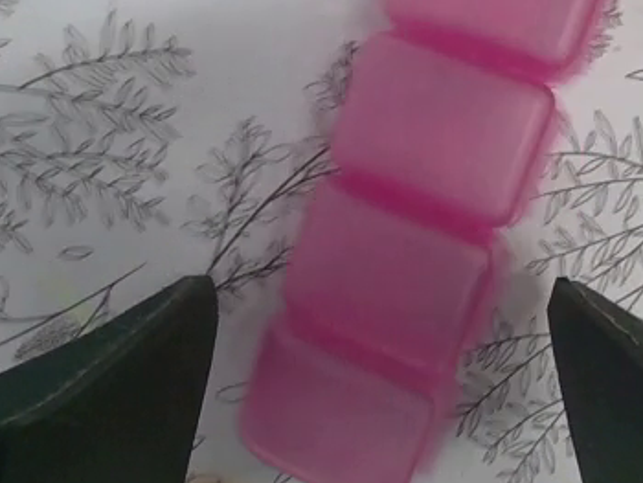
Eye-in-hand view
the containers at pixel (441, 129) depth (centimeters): 13.0
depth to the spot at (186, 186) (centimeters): 15.0
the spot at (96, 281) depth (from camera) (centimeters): 15.4
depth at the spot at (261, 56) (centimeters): 14.4
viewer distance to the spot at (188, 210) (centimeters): 15.1
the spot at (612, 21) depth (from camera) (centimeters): 14.3
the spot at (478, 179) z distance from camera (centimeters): 13.0
